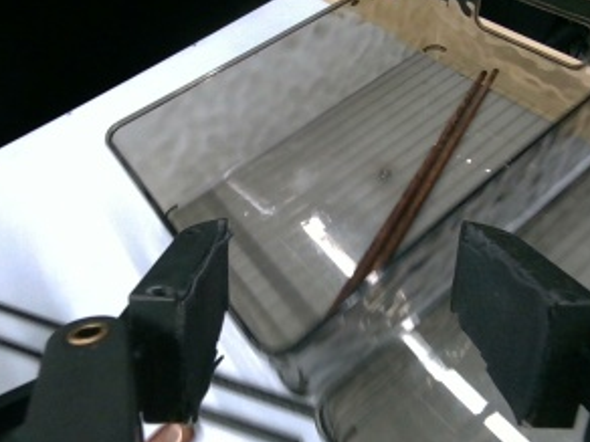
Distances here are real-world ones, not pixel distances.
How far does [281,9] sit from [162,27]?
19.9 cm

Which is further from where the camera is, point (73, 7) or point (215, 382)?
point (73, 7)

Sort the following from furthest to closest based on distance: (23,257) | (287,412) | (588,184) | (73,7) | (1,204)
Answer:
(73,7) → (1,204) → (23,257) → (588,184) → (287,412)

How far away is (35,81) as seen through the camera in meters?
0.496

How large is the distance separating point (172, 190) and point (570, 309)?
0.246 m

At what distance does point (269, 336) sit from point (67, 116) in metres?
0.269

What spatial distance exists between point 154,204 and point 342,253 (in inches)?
4.32

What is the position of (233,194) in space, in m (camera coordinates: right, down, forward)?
(-0.041, -0.017, 0.292)

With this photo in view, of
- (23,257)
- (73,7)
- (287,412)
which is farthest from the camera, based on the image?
(73,7)

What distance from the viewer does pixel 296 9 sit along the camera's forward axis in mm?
410

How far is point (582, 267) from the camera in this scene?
22.8 cm

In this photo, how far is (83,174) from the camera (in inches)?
12.82

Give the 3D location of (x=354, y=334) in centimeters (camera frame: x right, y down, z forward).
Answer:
(2.4, 4.6, 17.7)

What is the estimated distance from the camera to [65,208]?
1.013 feet

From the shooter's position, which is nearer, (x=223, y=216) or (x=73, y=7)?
(x=223, y=216)

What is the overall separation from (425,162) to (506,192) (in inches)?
3.29

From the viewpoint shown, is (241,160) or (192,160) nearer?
(192,160)

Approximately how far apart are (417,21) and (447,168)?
0.422 ft

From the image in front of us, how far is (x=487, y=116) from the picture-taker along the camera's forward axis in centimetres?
29.7

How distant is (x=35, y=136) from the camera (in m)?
0.359

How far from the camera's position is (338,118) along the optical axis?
31.7 centimetres

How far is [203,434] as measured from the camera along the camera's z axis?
0.211 m

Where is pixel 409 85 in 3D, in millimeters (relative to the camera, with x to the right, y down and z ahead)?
(86, -102, 327)
